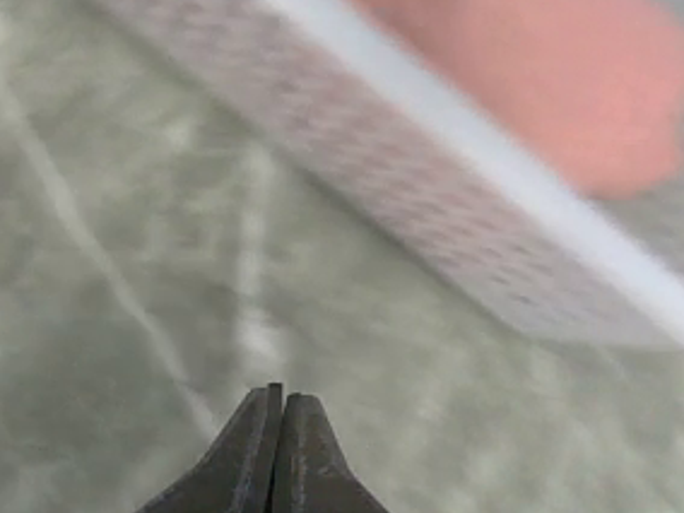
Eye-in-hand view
Point 451,480 — depth?
29.2cm
Point 458,273 — depth?
29.8cm
I need to know: is point 470,328 nearer the camera than point 576,83 is?
nope
Point 622,244 is less than 30cm from camera, true?
yep
Estimate how far from the lens point 514,335 is.
31.9cm
